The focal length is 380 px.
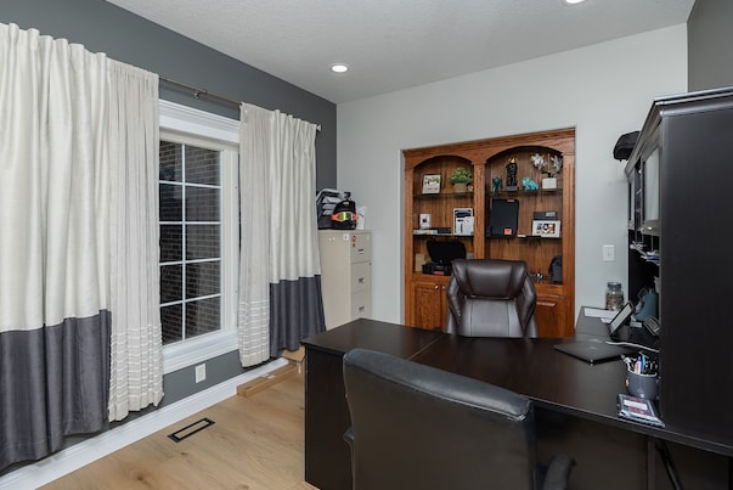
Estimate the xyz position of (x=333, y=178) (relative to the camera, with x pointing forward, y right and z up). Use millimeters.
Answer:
(4245, -369, 746)

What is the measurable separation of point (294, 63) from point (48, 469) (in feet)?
10.4

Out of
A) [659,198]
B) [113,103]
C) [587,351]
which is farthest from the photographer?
[113,103]

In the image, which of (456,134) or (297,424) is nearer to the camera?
(297,424)

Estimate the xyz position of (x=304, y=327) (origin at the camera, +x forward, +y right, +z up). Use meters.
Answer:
(3.57, -0.58, -0.78)

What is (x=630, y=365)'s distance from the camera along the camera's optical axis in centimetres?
133

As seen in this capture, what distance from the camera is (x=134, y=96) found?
7.62 feet

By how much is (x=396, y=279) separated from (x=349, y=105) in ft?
6.42

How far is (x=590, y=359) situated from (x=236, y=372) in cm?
263

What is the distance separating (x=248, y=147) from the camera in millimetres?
3069

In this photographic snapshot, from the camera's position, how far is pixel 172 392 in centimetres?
270

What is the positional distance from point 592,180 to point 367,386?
2.72m

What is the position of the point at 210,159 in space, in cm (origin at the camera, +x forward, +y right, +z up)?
(311, -128, 70)

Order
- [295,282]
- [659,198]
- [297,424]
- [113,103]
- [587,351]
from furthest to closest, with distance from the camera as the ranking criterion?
1. [295,282]
2. [297,424]
3. [113,103]
4. [587,351]
5. [659,198]

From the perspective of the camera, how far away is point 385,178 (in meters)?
3.94

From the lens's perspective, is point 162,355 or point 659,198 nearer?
point 659,198

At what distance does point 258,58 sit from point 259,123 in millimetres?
506

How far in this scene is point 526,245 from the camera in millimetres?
3525

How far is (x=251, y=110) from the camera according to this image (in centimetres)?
309

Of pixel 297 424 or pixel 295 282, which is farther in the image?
pixel 295 282

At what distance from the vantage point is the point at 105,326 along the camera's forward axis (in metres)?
2.18

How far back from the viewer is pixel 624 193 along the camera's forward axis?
2.84 m

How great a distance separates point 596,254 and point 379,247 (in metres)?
1.93
